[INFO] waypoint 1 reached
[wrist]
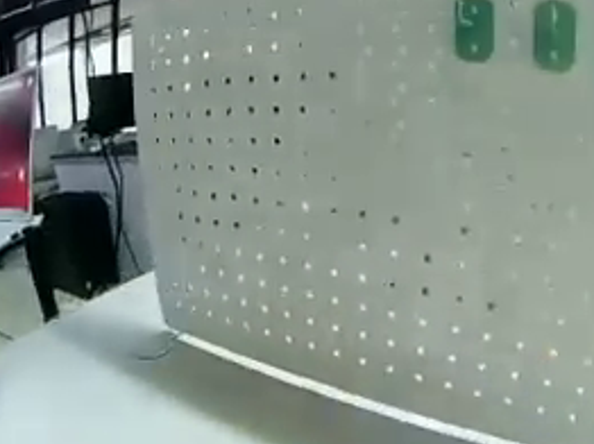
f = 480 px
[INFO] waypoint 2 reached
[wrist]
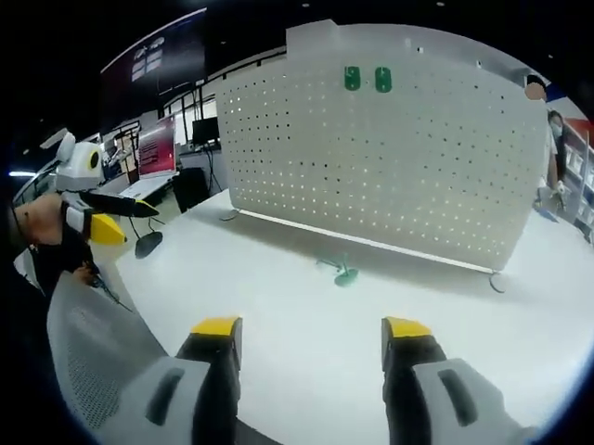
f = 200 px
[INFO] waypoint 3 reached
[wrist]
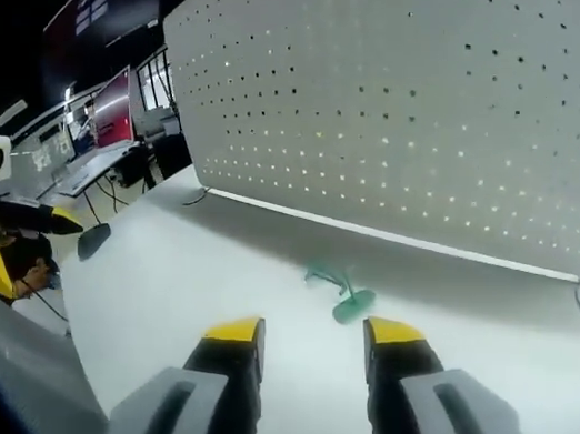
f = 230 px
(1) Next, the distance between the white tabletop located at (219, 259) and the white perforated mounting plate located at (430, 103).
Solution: The distance from the white tabletop located at (219, 259) to the white perforated mounting plate located at (430, 103) is 299 mm.
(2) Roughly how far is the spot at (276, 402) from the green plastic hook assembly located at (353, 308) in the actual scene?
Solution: The spot at (276, 402) and the green plastic hook assembly located at (353, 308) are 115 mm apart.
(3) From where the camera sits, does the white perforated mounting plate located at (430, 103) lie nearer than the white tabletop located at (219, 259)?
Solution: Yep
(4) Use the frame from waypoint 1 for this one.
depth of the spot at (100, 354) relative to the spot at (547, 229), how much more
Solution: The depth gap between the spot at (547, 229) and the farther spot at (100, 354) is 244 mm.
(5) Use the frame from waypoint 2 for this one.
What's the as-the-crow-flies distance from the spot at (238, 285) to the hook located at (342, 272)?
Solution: The straight-line distance between the spot at (238, 285) and the hook located at (342, 272) is 181 mm.
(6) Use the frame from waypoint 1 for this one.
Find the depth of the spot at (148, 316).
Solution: The scene depth at the spot at (148, 316) is 608 mm.
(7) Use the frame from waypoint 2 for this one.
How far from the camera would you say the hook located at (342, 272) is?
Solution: Along the camera's viewing axis, the hook located at (342, 272) is 333 mm out.
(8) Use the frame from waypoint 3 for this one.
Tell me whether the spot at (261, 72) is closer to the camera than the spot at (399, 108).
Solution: Nope
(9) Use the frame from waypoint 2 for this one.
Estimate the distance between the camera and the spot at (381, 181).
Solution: The distance between the camera and the spot at (381, 181) comes out to 318 mm.
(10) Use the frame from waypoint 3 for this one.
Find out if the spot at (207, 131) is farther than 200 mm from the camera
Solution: Yep
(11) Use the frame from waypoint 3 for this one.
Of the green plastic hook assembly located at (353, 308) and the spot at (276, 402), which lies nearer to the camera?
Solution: The green plastic hook assembly located at (353, 308) and the spot at (276, 402) differ in depth, and the closer of them is the spot at (276, 402).
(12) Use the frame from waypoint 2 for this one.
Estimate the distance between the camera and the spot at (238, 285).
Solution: Seen from the camera, the spot at (238, 285) lies at a depth of 311 mm.
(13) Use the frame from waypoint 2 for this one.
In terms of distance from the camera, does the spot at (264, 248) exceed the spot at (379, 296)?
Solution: Yep
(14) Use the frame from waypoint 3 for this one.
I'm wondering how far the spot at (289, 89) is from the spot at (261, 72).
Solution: distance from the spot at (261, 72) to the spot at (289, 89) is roughly 45 mm
